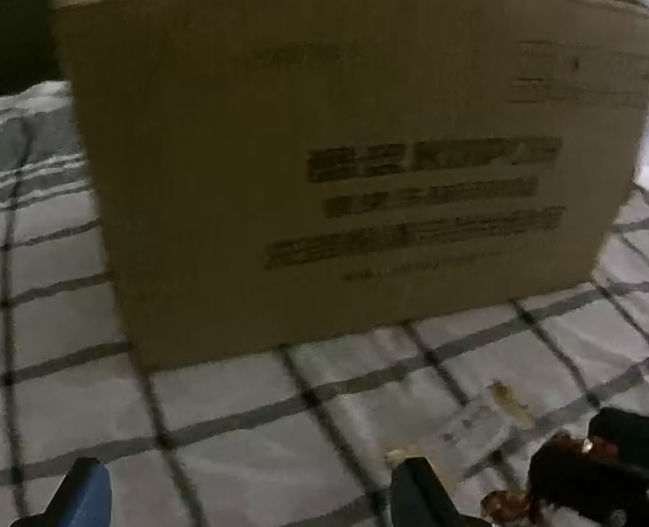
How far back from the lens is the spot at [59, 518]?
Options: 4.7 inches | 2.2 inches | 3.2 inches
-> 3.2 inches
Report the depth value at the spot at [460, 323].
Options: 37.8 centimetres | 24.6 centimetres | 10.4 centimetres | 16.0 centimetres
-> 24.6 centimetres
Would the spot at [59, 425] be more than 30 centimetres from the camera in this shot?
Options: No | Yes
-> No
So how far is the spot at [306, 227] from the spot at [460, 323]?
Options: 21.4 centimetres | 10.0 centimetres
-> 10.0 centimetres
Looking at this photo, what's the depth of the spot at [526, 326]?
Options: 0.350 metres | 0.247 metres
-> 0.247 metres
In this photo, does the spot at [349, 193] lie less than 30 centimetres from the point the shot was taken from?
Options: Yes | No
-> Yes
